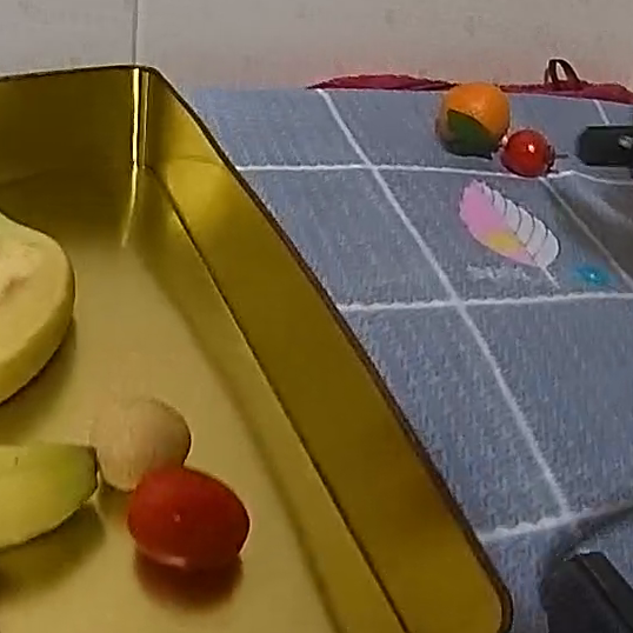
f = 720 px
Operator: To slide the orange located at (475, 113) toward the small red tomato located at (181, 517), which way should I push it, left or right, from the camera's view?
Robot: left
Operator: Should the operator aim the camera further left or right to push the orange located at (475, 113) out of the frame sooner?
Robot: left
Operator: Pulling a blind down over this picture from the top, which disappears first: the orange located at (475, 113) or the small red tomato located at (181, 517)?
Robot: the orange
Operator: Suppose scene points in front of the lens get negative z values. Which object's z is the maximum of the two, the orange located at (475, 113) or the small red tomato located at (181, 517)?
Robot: the small red tomato
